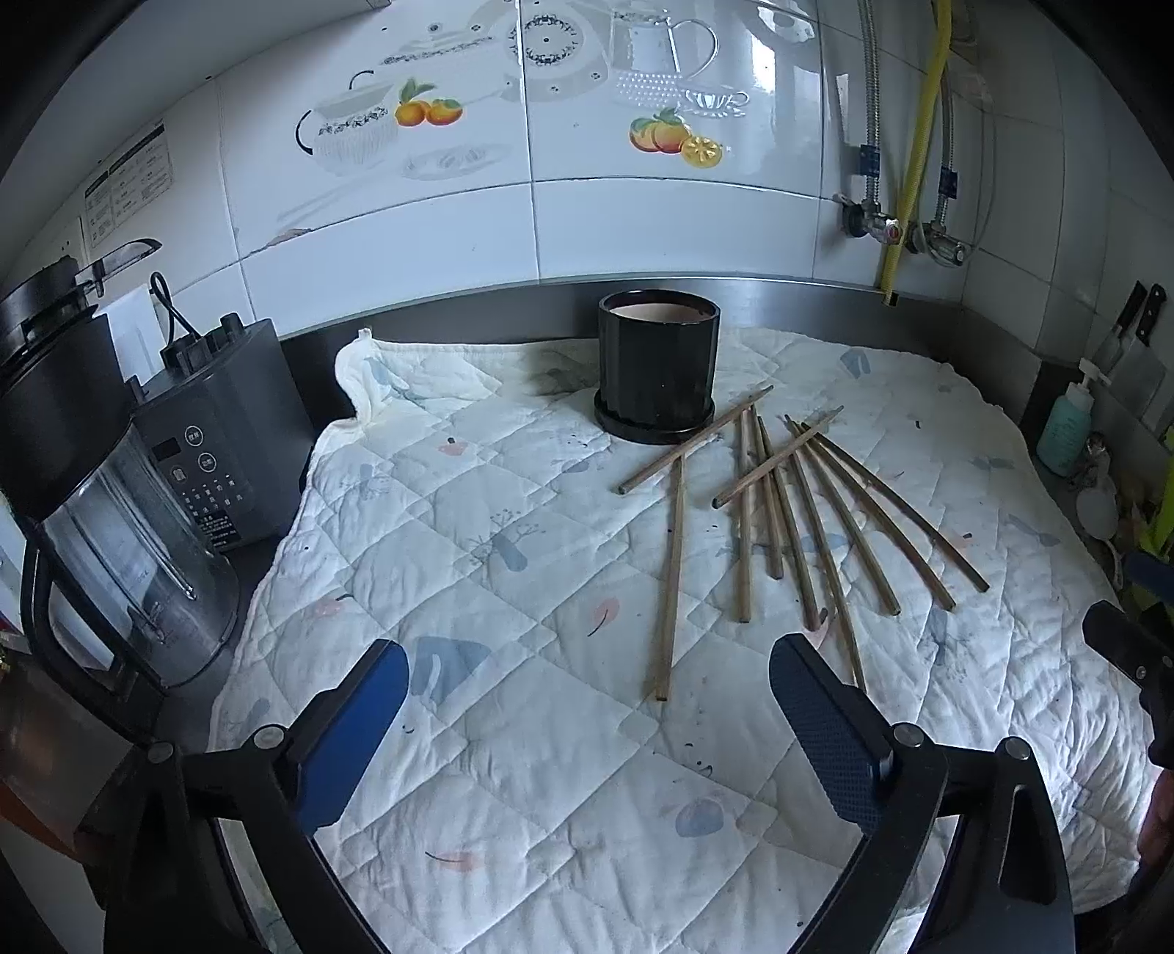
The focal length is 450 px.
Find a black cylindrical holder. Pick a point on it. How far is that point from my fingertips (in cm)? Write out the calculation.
Where the fingertips would meet: pixel (586, 627), depth: about 13.1 cm
Black cylindrical holder: pixel (658, 339), depth: about 32.8 cm
Forward = object depth - fingertip depth = 32.8 - 13.1 = 19.7 cm
Right of the fingertips: about 5.5 cm
Down from the fingertips: about -16.6 cm
Straight-line distance = sqrt(forward^2 + right^2 + down^2) = sqrt(19.7^2 + 5.5^2 + (-16.6)^2) = 26.3 cm
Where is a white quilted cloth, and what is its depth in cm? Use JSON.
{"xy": [532, 806], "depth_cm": 17.7}
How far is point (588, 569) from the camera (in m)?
0.286
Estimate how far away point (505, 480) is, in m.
0.357
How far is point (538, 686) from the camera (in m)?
0.226
